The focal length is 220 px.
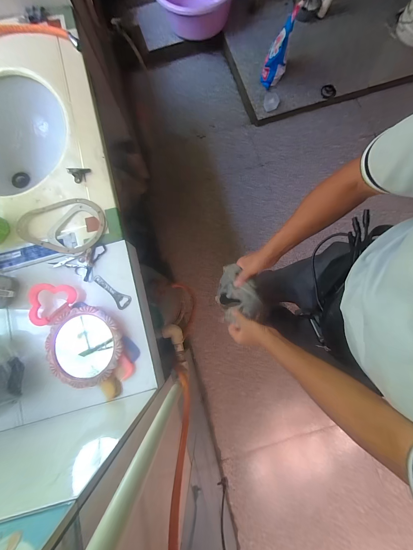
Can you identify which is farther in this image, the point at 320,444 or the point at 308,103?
the point at 308,103

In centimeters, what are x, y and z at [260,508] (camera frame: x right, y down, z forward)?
(27.4, 119.4, 111.2)

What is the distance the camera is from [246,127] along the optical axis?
1.592m

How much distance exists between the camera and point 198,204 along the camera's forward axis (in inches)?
58.88

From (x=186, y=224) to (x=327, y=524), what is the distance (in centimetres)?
178.2

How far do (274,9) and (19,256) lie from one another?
2687mm

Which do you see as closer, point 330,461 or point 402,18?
point 330,461

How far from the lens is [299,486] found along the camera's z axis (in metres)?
1.128

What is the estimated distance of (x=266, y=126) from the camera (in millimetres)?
1544

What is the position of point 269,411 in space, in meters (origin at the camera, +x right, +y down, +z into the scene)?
(0.342, 0.745, 1.184)

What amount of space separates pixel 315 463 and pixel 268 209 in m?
1.490

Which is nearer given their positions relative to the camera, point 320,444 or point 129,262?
point 129,262

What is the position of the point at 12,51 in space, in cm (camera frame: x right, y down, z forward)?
(-59.3, -68.3, 66.5)

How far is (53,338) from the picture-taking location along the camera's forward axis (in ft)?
1.611

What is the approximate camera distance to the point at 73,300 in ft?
1.652

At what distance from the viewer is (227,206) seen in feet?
4.929

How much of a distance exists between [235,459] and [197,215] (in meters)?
1.439

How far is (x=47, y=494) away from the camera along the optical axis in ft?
1.129

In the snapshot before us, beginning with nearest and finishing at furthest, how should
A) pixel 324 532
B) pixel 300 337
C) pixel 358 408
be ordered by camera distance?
pixel 358 408 < pixel 300 337 < pixel 324 532

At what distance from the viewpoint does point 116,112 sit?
1088mm

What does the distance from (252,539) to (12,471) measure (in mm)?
1294

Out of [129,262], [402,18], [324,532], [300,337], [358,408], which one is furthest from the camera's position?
[402,18]

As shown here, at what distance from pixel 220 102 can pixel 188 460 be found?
208.2 cm
